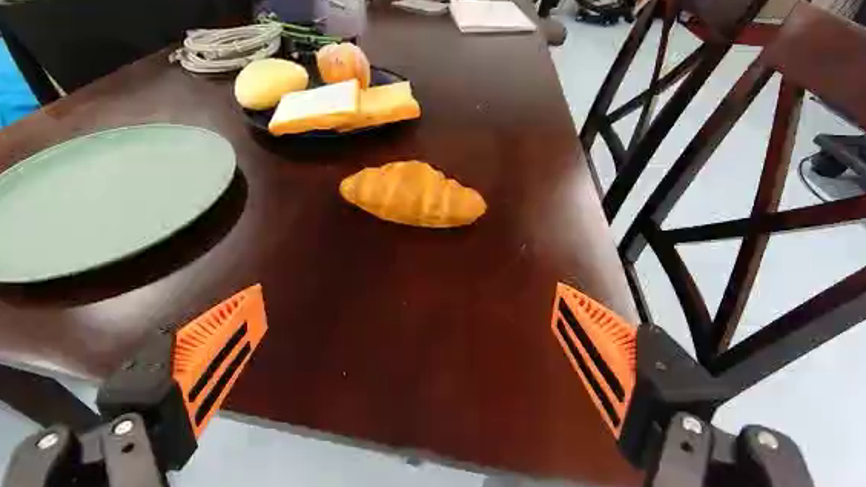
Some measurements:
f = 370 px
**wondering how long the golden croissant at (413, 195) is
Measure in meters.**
0.139 meters

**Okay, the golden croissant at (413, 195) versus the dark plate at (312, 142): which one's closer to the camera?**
the golden croissant

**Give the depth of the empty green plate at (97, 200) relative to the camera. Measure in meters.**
0.354 meters

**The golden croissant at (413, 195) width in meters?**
0.060 meters

